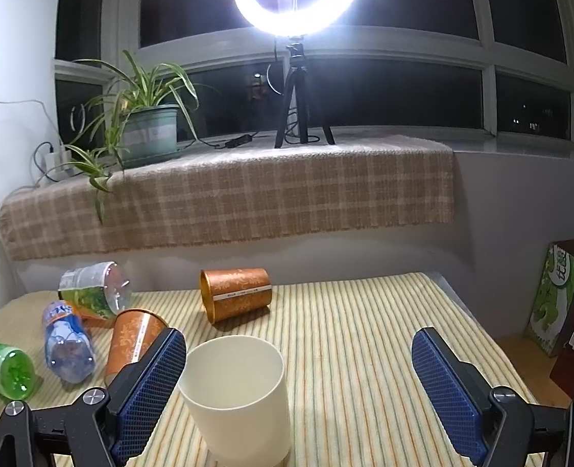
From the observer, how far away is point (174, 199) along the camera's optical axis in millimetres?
476

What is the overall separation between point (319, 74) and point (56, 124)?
3.102 ft

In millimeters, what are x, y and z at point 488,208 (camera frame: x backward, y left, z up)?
(-491, -370, 48)

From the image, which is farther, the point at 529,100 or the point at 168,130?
the point at 529,100

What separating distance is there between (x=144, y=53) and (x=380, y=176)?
43.76 inches

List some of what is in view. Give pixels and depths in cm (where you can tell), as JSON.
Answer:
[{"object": "white cup", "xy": [237, 406]}, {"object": "bag", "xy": [556, 303], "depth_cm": 48.2}]

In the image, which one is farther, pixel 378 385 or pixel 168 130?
pixel 168 130

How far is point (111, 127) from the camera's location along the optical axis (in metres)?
0.425

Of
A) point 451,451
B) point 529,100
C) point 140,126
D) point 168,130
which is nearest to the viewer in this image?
point 451,451

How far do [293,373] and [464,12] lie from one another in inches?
61.00

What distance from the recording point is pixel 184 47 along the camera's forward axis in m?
1.032

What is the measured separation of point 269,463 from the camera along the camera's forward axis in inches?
7.46

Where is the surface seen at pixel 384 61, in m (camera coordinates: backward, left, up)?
(-1.092, -0.385, 0.700)

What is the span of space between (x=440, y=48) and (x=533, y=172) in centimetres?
89.1

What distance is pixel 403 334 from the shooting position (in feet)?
1.111

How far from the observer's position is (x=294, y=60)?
510mm

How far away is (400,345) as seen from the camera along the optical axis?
32.2cm

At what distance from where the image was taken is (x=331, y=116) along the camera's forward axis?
1.175 metres
